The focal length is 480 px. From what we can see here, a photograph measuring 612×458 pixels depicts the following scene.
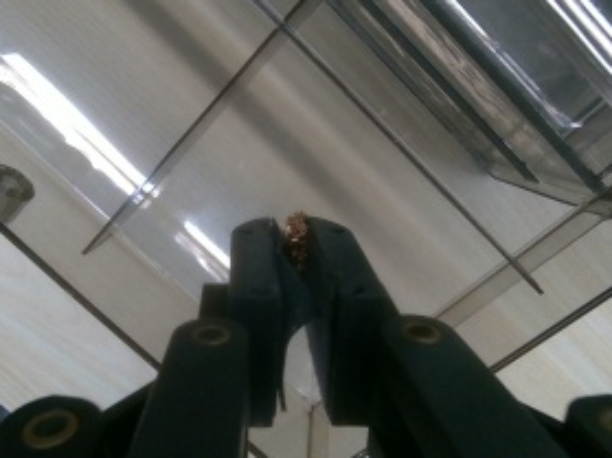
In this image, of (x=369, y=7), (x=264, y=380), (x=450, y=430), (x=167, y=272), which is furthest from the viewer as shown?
(x=167, y=272)

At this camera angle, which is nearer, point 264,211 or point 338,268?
point 338,268

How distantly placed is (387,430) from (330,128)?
124mm

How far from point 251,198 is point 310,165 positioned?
0.03 metres

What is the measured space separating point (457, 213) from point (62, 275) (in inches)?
5.69

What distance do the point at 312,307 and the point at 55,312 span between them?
0.15m

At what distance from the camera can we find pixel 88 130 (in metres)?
0.17

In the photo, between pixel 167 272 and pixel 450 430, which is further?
pixel 167 272

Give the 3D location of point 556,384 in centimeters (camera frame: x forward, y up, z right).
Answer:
(21.2, -6.4, 10.2)

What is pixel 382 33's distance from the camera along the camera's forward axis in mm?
169

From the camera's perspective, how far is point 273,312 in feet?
0.26

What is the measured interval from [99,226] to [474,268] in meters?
0.15

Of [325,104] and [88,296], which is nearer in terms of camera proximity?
[88,296]

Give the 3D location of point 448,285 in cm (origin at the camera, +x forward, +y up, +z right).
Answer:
(19.8, -2.3, 5.6)

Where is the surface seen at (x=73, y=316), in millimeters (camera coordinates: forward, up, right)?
(196, -38, -101)

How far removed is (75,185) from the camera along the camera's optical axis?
0.18m

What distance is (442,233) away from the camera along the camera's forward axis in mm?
191

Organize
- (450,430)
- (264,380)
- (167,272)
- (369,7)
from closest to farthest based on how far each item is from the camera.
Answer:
(450,430), (264,380), (369,7), (167,272)

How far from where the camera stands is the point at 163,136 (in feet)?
0.58

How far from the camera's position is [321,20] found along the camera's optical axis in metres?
0.17

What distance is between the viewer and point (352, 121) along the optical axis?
0.18 m

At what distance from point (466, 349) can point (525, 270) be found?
0.168ft

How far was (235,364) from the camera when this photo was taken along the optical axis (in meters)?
0.06
